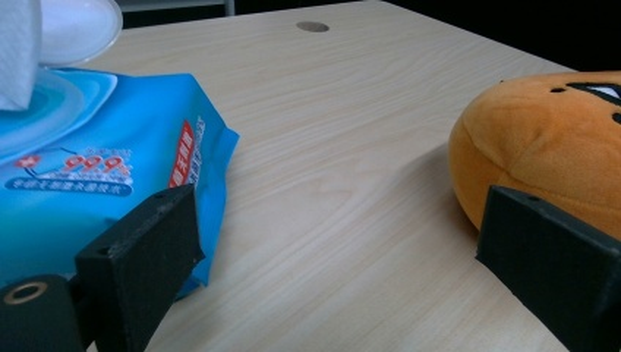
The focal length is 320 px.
[request] Would pixel column 486, row 65 be farther from the viewpoint than pixel column 68, row 254?
[reply] Yes
[request] Estimate the camera's range to pixel column 339, row 253. Tell me briefly.
[reply] In camera coordinates, pixel column 339, row 253 has a depth of 18.4 cm.
[request] What distance separates pixel column 448, row 94 from the camera? Tell me briefly.
[reply] Looking through the camera, pixel column 448, row 94 is about 35.0 cm away.
[request] Could you estimate how far pixel column 293, row 314 is from the camera? Tell me briefly.
[reply] The camera is separated from pixel column 293, row 314 by 15.5 cm.
